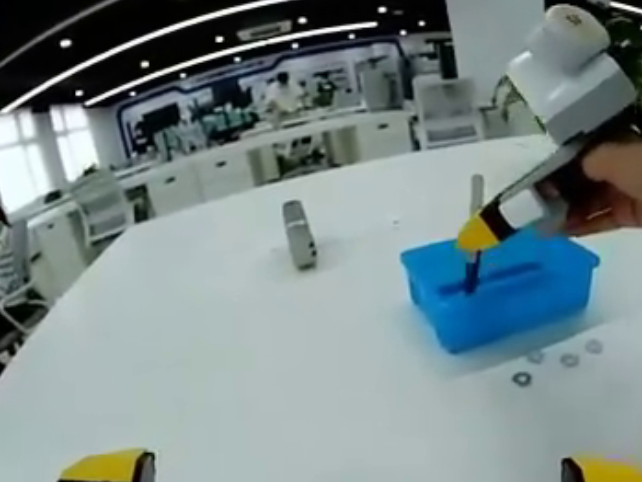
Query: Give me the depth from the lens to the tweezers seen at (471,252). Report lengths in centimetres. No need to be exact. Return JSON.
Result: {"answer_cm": 30}
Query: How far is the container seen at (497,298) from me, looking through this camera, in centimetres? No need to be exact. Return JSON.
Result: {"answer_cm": 29}
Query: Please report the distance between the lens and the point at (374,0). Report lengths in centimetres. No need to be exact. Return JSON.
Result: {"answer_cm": 471}
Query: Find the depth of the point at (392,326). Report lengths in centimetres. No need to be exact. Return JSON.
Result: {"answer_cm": 36}
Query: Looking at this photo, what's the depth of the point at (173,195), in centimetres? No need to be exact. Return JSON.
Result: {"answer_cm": 268}
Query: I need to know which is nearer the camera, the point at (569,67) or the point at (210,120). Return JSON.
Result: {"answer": "point at (569,67)"}
